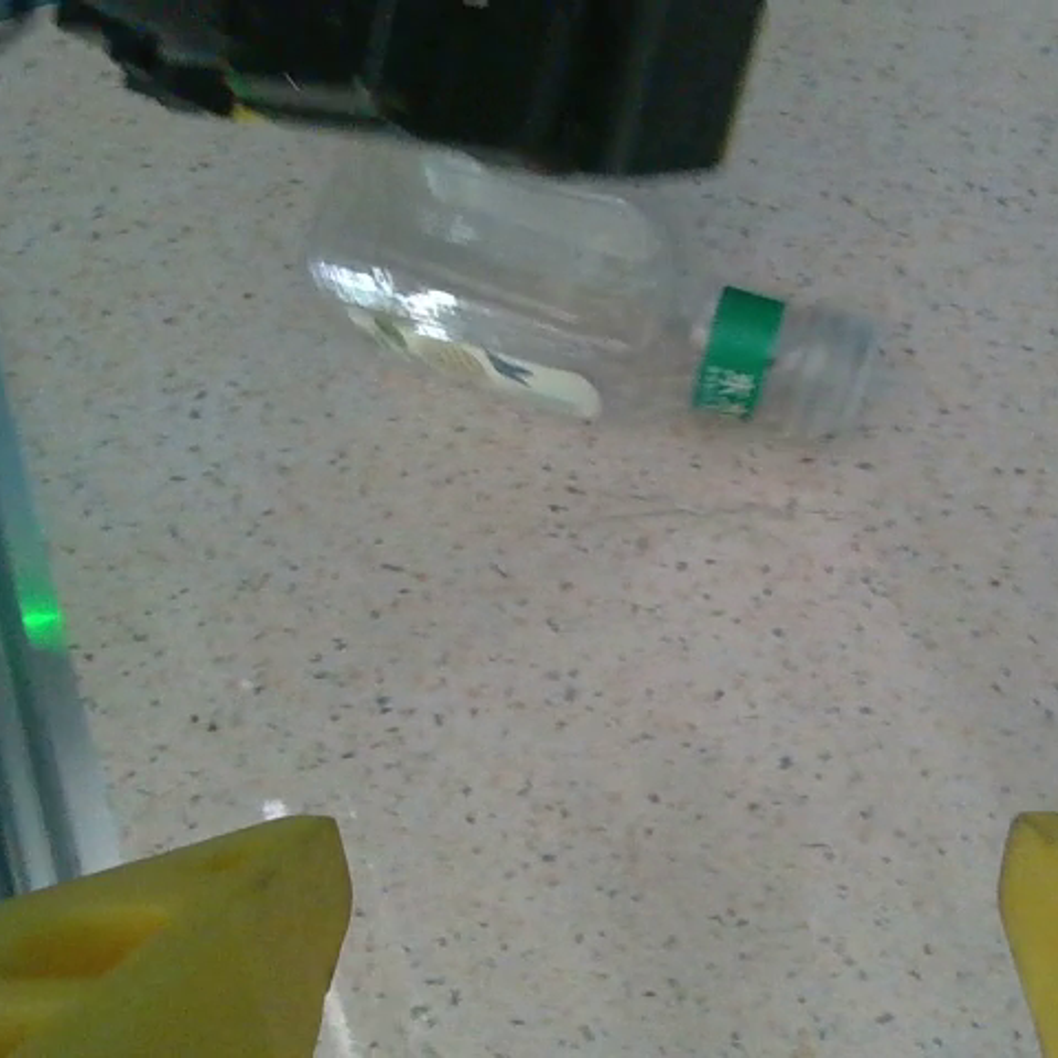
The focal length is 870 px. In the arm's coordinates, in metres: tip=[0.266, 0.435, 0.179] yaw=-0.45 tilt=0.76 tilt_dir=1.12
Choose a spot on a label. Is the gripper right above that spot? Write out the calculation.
Label: pixel (748, 320)
Going straight down, the gripper lands at: (673, 826)
Gap right in the image ≈ 0.022 m
Gap up in the image ≈ 0.137 m
Image right, in the arm's axes = (cos(yaw), sin(yaw)) = (cos(-0.45), sin(-0.45)) = (0.900, -0.435)
Image up, in the arm's axes = (-sin(yaw), cos(yaw)) = (0.435, 0.900)
Move = gap right × image right + gap up × image up = 0.022 × (0.900, -0.435) + 0.137 × (0.435, 0.900) = (0.079, 0.114) m
Goal = tip + move = (0.266, 0.435) + (0.079, 0.114) = (0.345, 0.549) m
Length of the move = √(0.079² + 0.114²) = 0.139 m
Lined up (within 0.02 m)? 0.139 ≥ 0.02, so no
